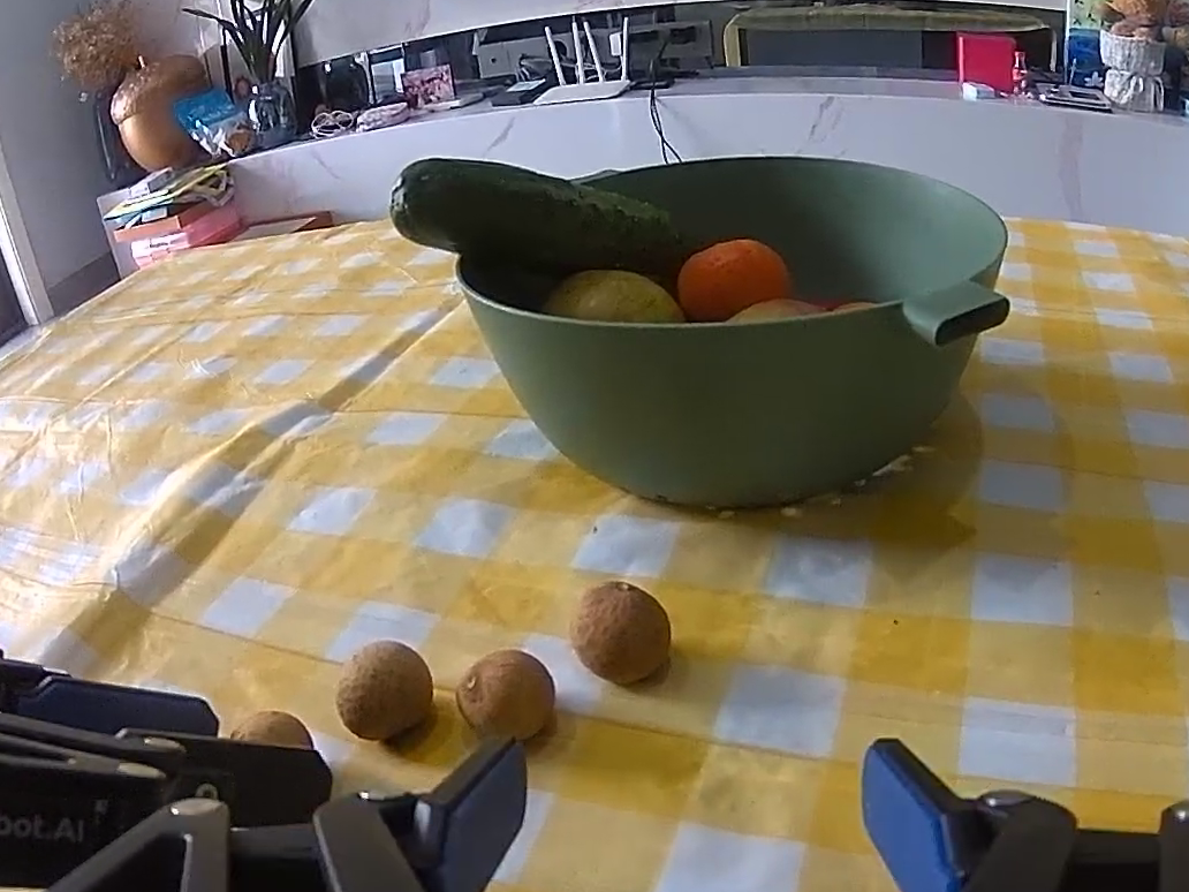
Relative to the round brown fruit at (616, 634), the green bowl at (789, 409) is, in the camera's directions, 46 millimetres right, 61 millimetres up and 19 millimetres forward.
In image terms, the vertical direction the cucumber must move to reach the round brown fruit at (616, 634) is down.
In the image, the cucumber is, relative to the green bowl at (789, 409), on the left.
